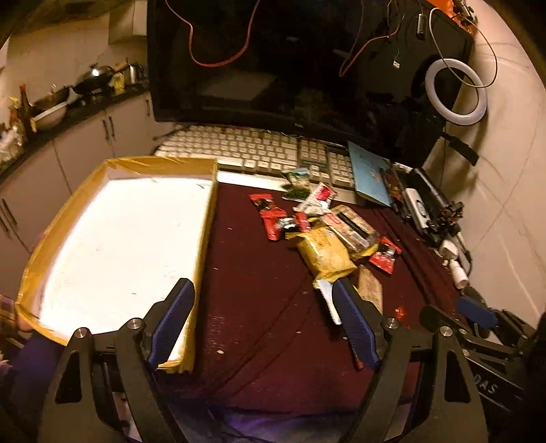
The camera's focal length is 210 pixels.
| real distance the spot at pixel (269, 150) to the spot at pixel (351, 204) | 0.192 meters |
| distant one of the spot at pixel (370, 318), the spot at pixel (191, 109) | the spot at pixel (191, 109) |
| camera depth of the spot at pixel (129, 144) | 1.098 meters |
| the spot at pixel (370, 318) → the spot at pixel (129, 144) length | 1.478 meters |
| range to the spot at pixel (162, 347) | 0.066 meters |
